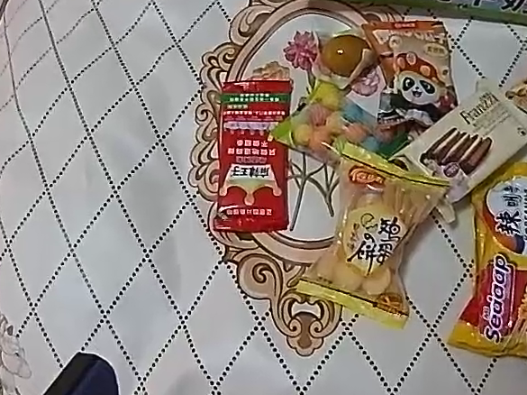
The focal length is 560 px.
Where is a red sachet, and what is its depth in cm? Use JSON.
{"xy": [252, 160], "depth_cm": 45.1}
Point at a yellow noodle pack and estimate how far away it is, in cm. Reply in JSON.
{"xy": [526, 277], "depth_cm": 40.0}
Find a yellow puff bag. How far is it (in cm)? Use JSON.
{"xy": [372, 240], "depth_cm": 40.6}
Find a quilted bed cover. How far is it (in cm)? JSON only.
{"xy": [121, 142], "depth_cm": 44.8}
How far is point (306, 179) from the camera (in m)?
0.448
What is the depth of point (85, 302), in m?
0.404
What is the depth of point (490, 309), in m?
0.400
